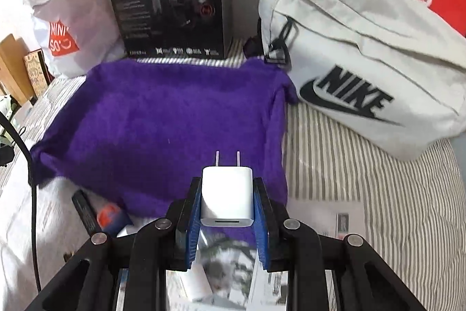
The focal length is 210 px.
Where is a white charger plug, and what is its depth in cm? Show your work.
Location: (227, 187)
Endpoints: (201, 189), (252, 189)
Size in pixels = 252 - 201 = 51 px
Physical size ≈ 2.6 cm
Distance from the camera = focal length * physical size / size in pixels = 210 * 2.6 / 51 = 10.7 cm
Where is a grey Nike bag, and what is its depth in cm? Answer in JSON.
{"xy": [363, 51], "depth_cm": 19.5}
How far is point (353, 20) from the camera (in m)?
0.201
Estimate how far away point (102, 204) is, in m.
0.213
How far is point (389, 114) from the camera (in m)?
0.196
